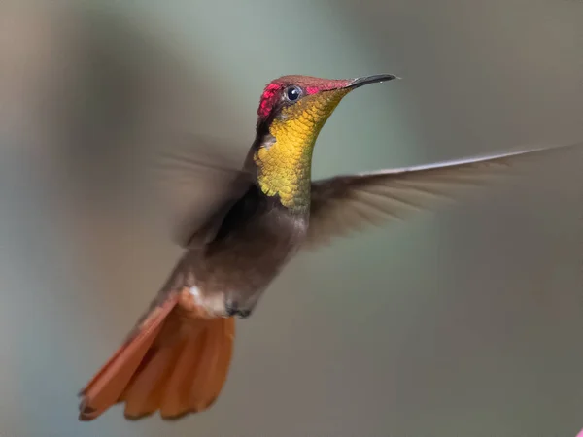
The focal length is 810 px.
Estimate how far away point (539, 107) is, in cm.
18.5
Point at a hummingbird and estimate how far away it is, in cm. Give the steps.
Location: (257, 245)
Edges: (79, 416), (397, 78)
Span in the image = sqrt((397 - 79)^2 + (416 - 78)^2) = 464 px
True span: about 8.1 cm
Depth = focal length * true span / span in the image = 810 * 8.1 / 464 = 14.1 cm
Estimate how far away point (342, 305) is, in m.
0.193
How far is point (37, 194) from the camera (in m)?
0.163
